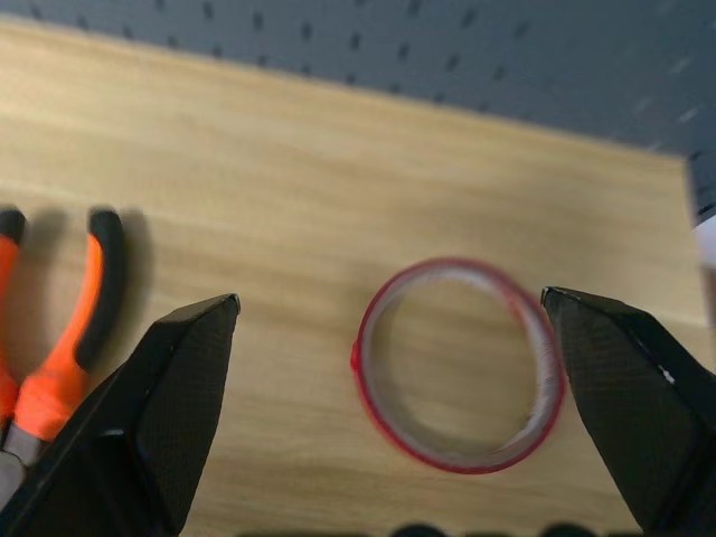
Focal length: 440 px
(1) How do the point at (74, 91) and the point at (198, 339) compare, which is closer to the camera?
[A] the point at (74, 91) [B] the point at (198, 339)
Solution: B
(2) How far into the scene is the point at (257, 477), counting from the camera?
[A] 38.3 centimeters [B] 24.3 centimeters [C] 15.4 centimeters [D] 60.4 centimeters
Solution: C
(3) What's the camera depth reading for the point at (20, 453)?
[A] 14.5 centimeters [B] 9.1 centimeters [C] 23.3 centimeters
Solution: A
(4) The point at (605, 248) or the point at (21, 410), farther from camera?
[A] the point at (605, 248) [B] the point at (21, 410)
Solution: A
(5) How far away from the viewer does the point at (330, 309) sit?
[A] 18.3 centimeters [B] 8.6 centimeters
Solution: A
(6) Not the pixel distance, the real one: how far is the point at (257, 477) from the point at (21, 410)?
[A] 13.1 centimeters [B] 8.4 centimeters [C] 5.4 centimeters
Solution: B
